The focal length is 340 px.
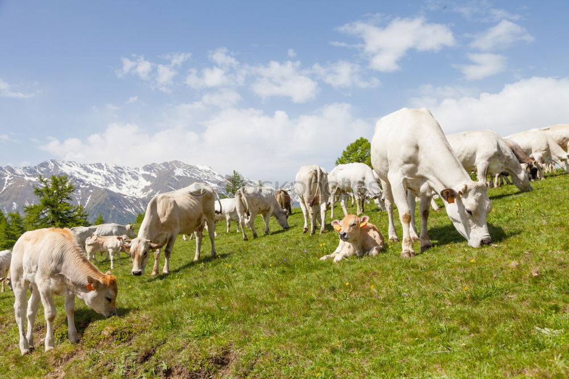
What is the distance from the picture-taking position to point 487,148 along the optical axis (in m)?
16.9

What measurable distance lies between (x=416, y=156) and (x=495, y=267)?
133 inches

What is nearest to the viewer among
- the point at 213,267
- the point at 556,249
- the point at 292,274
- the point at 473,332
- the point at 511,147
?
the point at 473,332

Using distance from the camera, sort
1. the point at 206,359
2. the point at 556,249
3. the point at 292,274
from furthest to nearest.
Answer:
the point at 292,274 > the point at 556,249 > the point at 206,359

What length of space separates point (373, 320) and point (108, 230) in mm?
25916

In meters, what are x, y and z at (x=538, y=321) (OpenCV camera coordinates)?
(3.48, 1.81, 4.70)

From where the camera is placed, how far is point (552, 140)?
24.1 m

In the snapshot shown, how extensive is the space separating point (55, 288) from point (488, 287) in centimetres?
899

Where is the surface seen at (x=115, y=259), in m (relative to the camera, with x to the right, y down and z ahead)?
(-12.72, 5.24, 25.77)

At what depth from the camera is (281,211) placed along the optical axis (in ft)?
76.7

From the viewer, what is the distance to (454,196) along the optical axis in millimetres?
8305

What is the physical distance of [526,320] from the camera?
476 centimetres

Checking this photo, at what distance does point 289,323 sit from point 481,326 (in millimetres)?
3147

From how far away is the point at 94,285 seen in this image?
7.80 meters

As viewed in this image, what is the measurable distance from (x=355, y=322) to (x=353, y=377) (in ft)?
4.65

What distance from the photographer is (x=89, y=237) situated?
85.0 ft

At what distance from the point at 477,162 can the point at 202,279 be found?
14.4 m

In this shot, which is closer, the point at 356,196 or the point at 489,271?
the point at 489,271

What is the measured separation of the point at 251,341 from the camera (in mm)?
5984

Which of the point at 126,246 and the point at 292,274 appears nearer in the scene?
the point at 292,274

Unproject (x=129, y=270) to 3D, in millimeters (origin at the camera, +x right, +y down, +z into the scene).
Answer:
(-7386, 3835, 16328)

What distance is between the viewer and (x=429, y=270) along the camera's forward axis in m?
7.54

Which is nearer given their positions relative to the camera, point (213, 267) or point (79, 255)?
point (79, 255)
